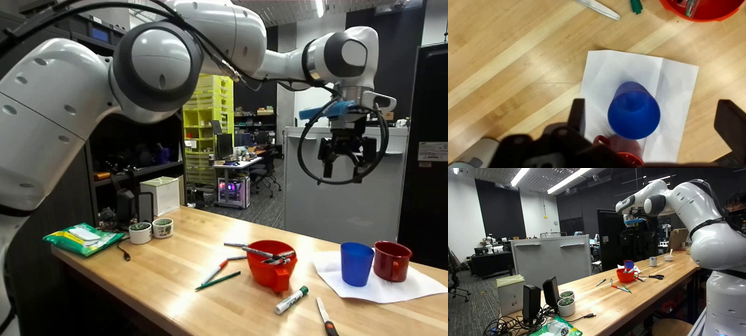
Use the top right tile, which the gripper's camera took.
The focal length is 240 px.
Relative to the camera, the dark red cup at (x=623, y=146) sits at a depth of 44 cm.
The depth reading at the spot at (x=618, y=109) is 36 cm.
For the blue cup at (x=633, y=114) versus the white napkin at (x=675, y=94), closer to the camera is the blue cup.
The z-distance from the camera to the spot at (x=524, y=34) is 46 cm.
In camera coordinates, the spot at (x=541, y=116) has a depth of 50 cm.
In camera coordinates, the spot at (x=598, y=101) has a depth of 45 cm.
